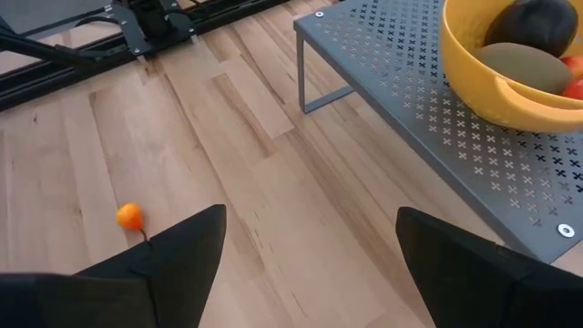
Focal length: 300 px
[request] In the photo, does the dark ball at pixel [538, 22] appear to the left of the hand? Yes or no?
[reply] No.
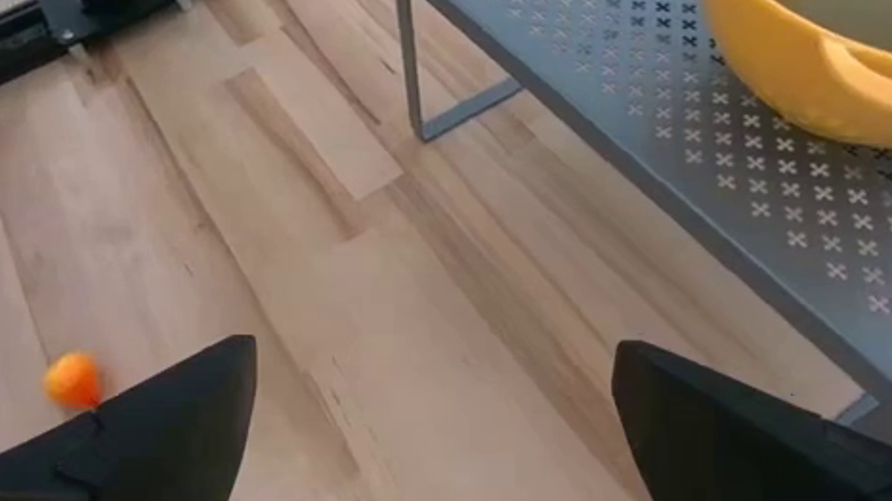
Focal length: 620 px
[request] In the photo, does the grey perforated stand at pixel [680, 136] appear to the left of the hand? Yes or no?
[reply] No.
